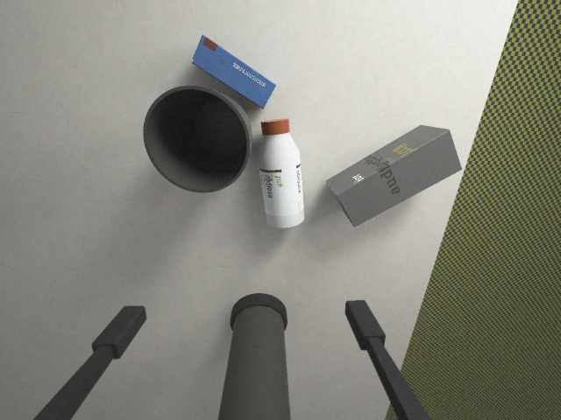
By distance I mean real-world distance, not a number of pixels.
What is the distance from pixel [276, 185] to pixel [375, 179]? 10.5 centimeters
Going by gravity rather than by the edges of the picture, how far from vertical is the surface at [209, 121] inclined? 90 deg
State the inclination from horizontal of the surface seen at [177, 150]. 87 deg
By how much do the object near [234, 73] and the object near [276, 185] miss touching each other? 1.2 centimeters
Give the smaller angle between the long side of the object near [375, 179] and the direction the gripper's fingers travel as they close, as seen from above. 33 deg
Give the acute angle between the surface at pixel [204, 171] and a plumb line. 3 deg
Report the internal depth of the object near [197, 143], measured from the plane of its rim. 10.3 centimeters
